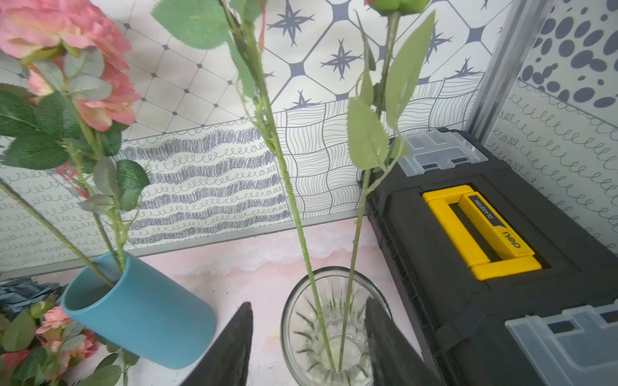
> The pink flower at pixel (112, 109), left of the hand or right of it?
left
> find the forward offset of the pink flower at pixel (112, 109) from the fingertips along the tool axis
~5.7 inches
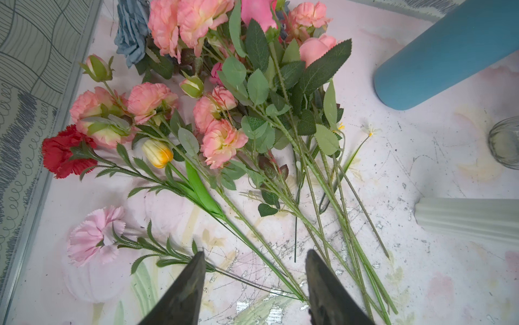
> The blue cylinder vase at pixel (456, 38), left of the hand or right of it?
right
> find the forward offset of the yellow bud at pixel (157, 151) from the fingertips along the tool axis
~6.9 inches
